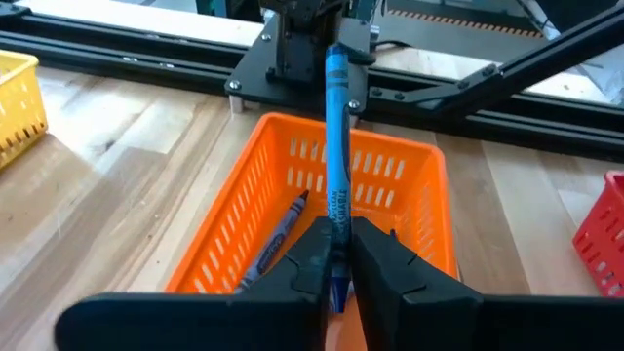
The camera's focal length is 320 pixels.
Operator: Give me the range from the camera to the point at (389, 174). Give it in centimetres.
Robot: 21 centimetres
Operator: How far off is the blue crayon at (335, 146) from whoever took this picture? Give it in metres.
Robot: 0.10 metres
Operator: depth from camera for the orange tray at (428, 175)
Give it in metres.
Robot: 0.19 metres
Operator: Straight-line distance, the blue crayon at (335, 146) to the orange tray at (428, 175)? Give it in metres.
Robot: 0.10 metres
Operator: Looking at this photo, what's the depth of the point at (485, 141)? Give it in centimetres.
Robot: 30 centimetres
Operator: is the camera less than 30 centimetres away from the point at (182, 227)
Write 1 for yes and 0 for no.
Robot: 1
